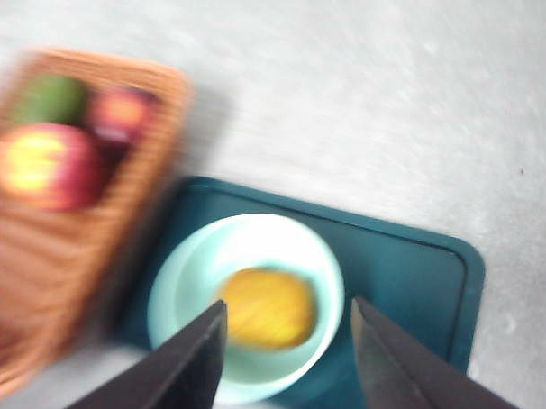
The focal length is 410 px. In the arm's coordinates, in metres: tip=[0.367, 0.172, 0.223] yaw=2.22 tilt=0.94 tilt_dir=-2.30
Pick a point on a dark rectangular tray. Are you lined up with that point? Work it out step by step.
Dark rectangular tray: at (421, 277)
Spot straight below the gripper: (353, 398)
Gap right in the picture ≈ 0.057 m
Gap up in the picture ≈ 0.081 m
Picture right, in the arm's axes = (cos(yaw), sin(yaw)) = (cos(2.22), sin(2.22)) = (-0.605, 0.797)
Picture up, in the arm's axes = (-sin(yaw), cos(yaw)) = (-0.797, -0.605)
Move = gap right × picture right + gap up × picture up = 0.057 × (-0.605, 0.797) + 0.081 × (-0.797, -0.605) = (-0.099, -0.004) m
Goal = tip + move = (0.367, 0.172) + (-0.099, -0.004) = (0.268, 0.168) m
Distance to move = √((-0.099)² + (-0.004)²) = 0.099 m
Lined up (within 0.02 m)? 0.099 ≥ 0.02, so no
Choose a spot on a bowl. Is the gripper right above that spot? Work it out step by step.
Bowl: at (235, 243)
Spot straight below the gripper: (353, 398)
Gap right in the picture ≈ -0.078 m
Gap up in the picture ≈ 0.106 m
Picture right, in the arm's axes = (cos(yaw), sin(yaw)) = (cos(2.22), sin(2.22)) = (-0.605, 0.797)
Picture up, in the arm's axes = (-sin(yaw), cos(yaw)) = (-0.797, -0.605)
Move = gap right × picture right + gap up × picture up = -0.078 × (-0.605, 0.797) + 0.106 × (-0.797, -0.605) = (-0.037, -0.126) m
Goal = tip + move = (0.367, 0.172) + (-0.037, -0.126) = (0.330, 0.046) m
Distance to move = √((-0.037)² + (-0.126)²) = 0.131 m
Lined up (within 0.02 m)? 0.131 ≥ 0.02, so no
